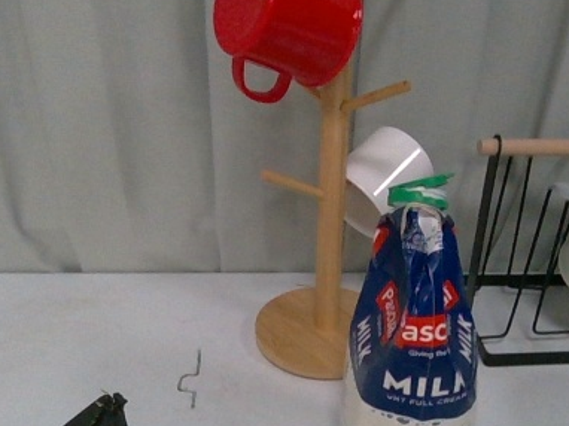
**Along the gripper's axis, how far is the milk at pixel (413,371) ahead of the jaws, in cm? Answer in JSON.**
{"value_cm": 14.6}

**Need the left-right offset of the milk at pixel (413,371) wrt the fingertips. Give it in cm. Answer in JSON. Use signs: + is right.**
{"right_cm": 4.4}

